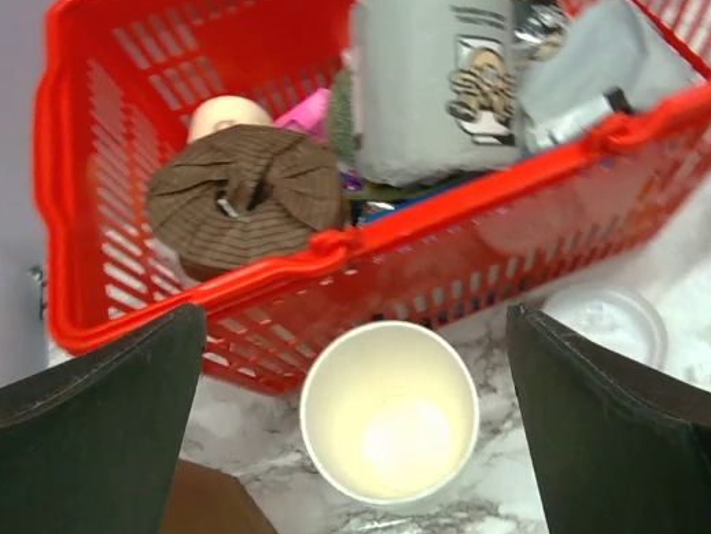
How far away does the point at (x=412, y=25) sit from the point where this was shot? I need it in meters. The depth is 0.305 meters.
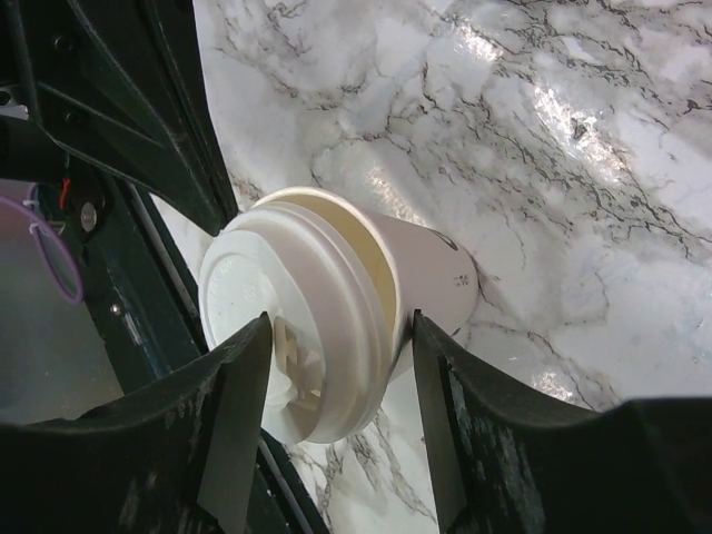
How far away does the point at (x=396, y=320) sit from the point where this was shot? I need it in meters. The depth is 0.142 meters.
